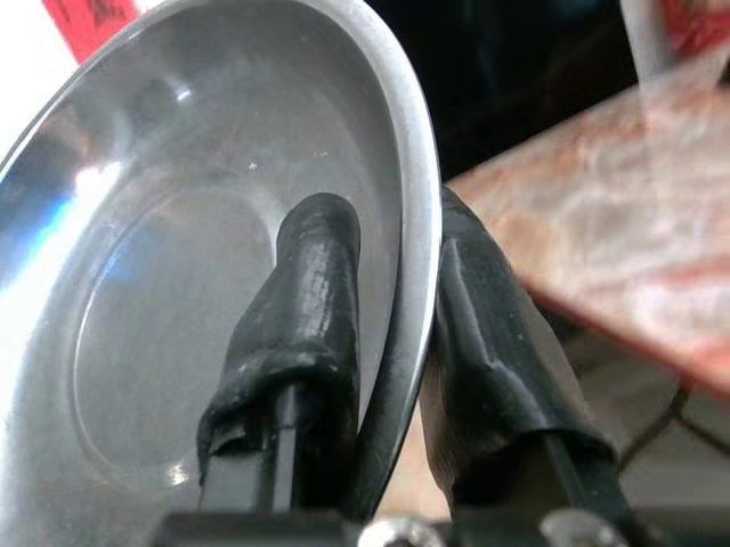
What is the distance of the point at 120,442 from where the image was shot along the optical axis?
13.5 cm

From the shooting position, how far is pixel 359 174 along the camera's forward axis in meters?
0.109

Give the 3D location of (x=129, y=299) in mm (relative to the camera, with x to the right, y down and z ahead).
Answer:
(-82, 12, 157)

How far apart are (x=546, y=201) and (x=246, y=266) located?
1.610ft

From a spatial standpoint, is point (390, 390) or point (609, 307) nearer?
point (390, 390)

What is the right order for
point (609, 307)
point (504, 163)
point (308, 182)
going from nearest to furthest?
1. point (308, 182)
2. point (609, 307)
3. point (504, 163)

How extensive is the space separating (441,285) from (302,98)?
8.5 cm

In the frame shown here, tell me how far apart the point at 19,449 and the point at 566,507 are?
16.6 cm

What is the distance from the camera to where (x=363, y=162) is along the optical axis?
4.24 inches

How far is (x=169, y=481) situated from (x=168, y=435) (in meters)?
0.012

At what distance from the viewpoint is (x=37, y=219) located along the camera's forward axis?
0.571 ft

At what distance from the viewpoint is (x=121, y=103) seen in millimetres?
165

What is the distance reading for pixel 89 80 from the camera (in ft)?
0.533

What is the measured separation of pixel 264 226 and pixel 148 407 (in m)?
0.063

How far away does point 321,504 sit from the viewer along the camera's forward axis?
0.062 m

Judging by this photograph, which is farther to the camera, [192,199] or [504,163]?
[504,163]

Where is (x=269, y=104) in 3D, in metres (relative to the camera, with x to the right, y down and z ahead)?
(-0.029, -0.049, 0.137)

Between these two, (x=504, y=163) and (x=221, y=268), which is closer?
(x=221, y=268)

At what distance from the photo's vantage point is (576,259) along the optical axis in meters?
0.372

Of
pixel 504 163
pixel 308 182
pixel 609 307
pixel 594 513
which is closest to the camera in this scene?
pixel 594 513

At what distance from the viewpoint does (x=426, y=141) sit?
7.3 centimetres

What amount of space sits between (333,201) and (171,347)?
0.080 meters

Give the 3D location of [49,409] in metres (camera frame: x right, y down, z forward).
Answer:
(-0.107, 0.049, 0.153)
